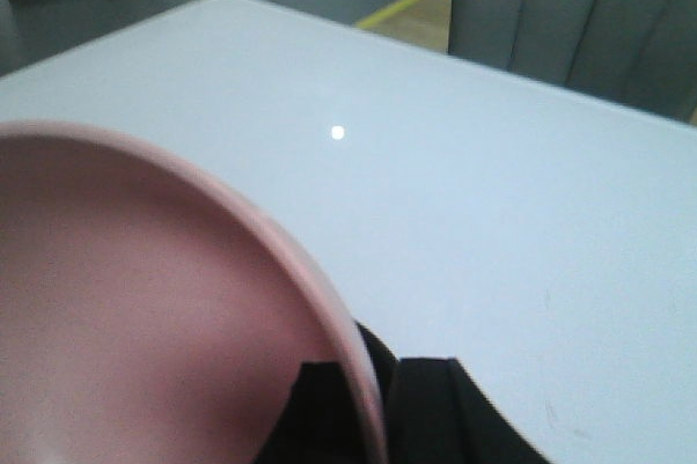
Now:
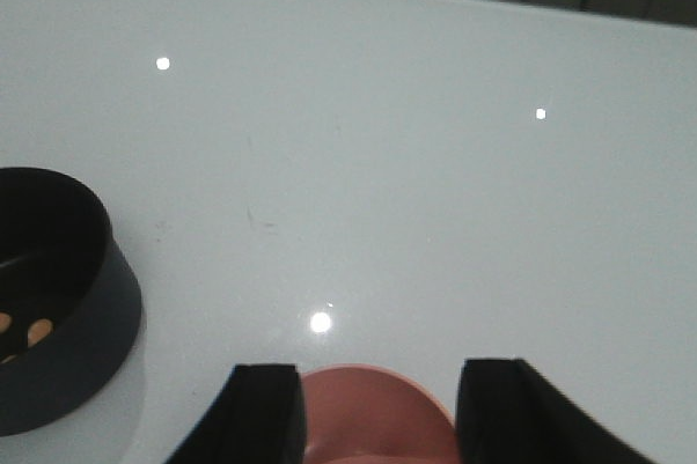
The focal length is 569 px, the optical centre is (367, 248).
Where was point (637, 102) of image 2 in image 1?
out of view
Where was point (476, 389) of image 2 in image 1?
on the gripper
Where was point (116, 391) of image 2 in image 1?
out of view
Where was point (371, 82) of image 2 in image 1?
out of view
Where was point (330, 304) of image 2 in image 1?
out of view
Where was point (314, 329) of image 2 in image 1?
out of view
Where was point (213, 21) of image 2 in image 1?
[493, 122]
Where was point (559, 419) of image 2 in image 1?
on the gripper
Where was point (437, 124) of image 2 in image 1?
out of view
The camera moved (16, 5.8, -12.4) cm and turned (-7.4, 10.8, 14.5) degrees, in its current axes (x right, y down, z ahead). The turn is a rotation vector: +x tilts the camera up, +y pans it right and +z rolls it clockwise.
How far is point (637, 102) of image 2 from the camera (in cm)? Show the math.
Match in image 1: out of view, so can't triangulate
Depth: about 58.8 cm
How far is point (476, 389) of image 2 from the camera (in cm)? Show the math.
Match in image 1: it moves with the camera, so can't triangulate
Depth: about 9.8 cm
